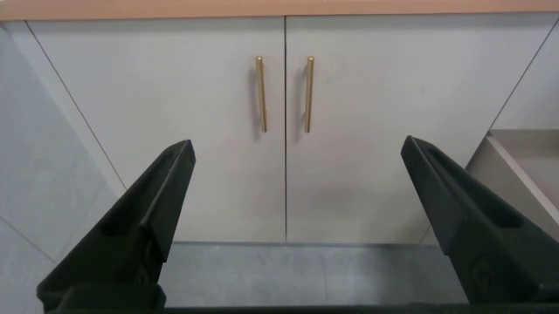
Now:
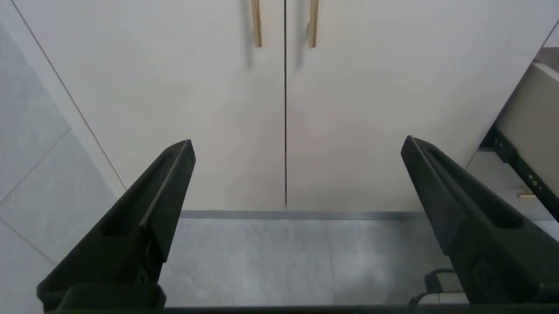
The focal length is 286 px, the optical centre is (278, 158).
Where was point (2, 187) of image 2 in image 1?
[59, 239]
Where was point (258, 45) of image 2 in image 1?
[264, 130]
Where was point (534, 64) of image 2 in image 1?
[489, 135]
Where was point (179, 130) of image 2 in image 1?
[197, 183]
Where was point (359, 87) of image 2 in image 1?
[346, 155]
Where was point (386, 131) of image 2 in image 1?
[370, 184]
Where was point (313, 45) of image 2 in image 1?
[307, 130]
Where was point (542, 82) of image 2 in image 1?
[496, 151]
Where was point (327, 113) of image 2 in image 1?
[320, 172]
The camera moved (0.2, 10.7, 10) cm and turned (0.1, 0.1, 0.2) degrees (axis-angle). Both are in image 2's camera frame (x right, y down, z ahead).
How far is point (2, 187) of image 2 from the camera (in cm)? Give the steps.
Match in image 1: (59, 239)
Lens distortion: small
Corrected for the turn = (59, 239) rotated by (-0.1, -0.1, -0.2) degrees = (58, 240)
Disparity in x = 58 - 2 = 56 px
Pixels from centre = 58 - 278 = -220 px
Depth = (focal length · move right - pixels from centre · move ahead) / disparity = (286 · 0.2 - (-220) · 10) / 56 = (57.2 - (-2200)) / 56 = 2257.2 / 56 = 40.3 cm
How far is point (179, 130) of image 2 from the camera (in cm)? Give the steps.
Match in image 1: (197, 183)
Lens distortion: small
Corrected for the turn = (197, 183) rotated by (-0.1, -0.1, -0.2) degrees = (197, 184)
Disparity in y = 184 - 130 = 54 px
Pixels from centre = 184 - 158 = 26 px
Depth = (focal length · move down - pixels from centre · move ahead) / disparity = (286 · 10.7 - 26 · 10) / 54 = (3060.2 - 260) / 54 = 2800.2 / 54 = 51.9 cm
